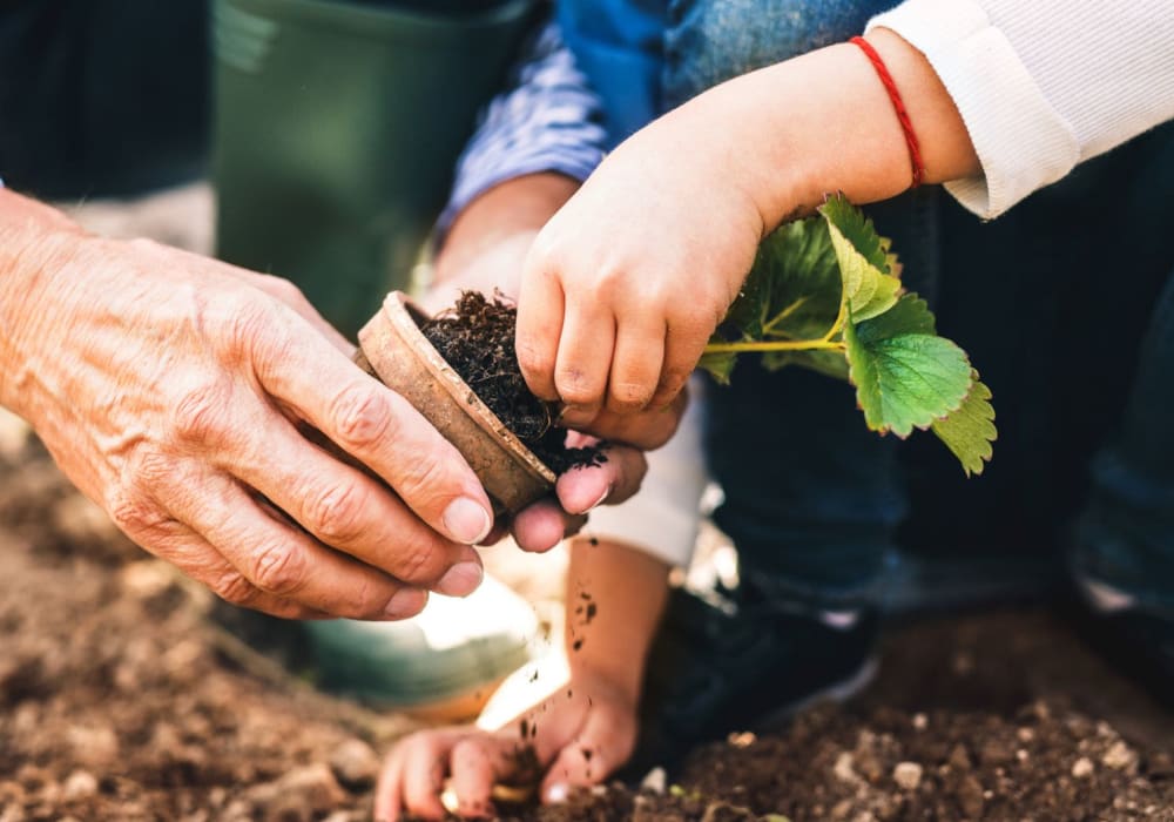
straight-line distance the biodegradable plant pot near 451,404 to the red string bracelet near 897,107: 6.8 inches
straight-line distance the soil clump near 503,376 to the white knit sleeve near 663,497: 7.1 inches
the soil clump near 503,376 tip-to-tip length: 2.6 inches
